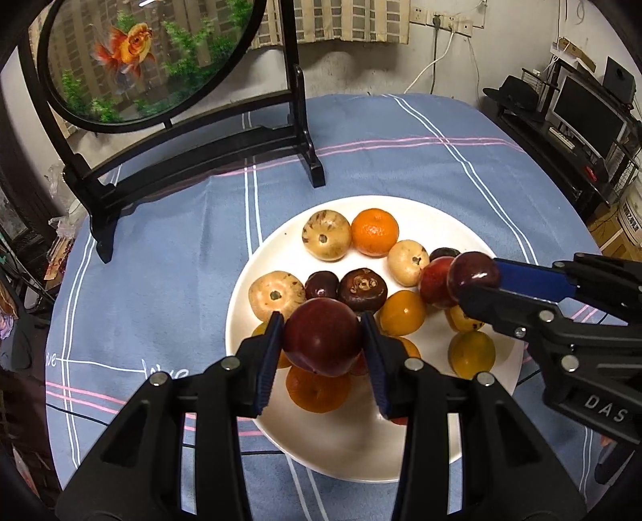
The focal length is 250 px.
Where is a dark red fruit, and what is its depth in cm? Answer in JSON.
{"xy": [322, 336], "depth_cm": 10.0}
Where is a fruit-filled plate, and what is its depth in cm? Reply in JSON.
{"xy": [361, 453], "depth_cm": 13.3}
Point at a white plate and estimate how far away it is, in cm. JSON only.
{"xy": [455, 436], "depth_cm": 12.7}
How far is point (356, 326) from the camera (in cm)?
10.8
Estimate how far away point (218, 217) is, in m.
0.28
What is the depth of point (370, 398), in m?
0.17
